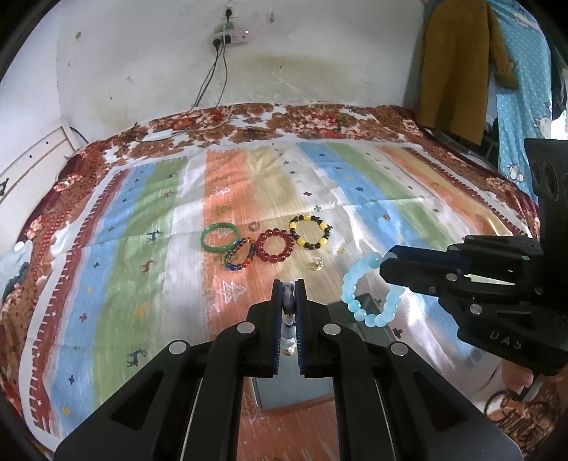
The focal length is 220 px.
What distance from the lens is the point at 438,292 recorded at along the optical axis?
0.316ft

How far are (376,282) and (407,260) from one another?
0.675ft

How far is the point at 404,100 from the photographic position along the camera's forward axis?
1088 millimetres

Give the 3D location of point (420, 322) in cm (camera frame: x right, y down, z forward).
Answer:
(18.7, 12.4, 24.9)

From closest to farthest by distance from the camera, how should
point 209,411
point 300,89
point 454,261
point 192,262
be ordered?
point 209,411 < point 454,261 < point 192,262 < point 300,89

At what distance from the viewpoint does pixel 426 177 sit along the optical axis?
2.070 feet

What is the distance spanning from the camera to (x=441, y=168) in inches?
28.18

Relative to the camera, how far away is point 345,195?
0.49m

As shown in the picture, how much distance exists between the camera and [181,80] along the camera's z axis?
745 mm

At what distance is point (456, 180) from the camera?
25.34 inches

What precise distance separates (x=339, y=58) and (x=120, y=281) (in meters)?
1.29

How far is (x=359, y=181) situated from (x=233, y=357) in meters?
0.56

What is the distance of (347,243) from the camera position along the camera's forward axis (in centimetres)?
37.6

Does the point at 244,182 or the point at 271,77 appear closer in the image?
the point at 244,182

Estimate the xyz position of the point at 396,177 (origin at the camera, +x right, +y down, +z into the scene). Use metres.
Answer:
(0.332, -0.174, 0.597)

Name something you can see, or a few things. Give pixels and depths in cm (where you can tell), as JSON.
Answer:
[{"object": "stained white wall", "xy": [141, 64]}, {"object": "pale blue bracelet", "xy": [369, 291]}, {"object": "striped cloth", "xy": [248, 184], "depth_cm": 51.5}, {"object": "power strip", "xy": [232, 35]}, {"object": "clear ring", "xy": [254, 225]}, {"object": "floral blanket", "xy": [319, 121], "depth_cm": 90.2}]

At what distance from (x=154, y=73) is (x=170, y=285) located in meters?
1.02

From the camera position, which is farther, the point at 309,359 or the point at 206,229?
the point at 206,229
